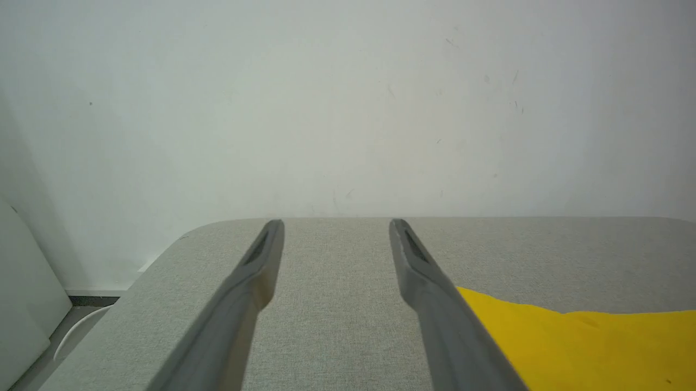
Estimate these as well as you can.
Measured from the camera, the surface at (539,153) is 625 millimetres away.
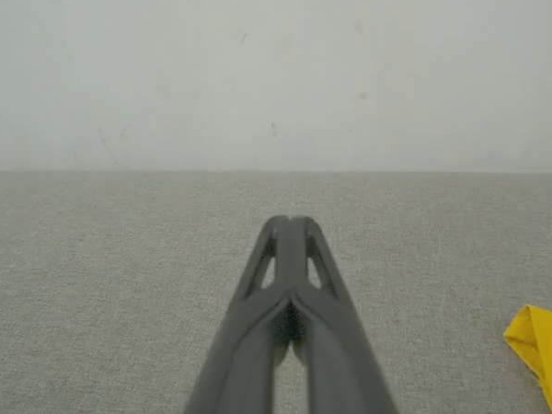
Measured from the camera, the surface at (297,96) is 603 millimetres away.
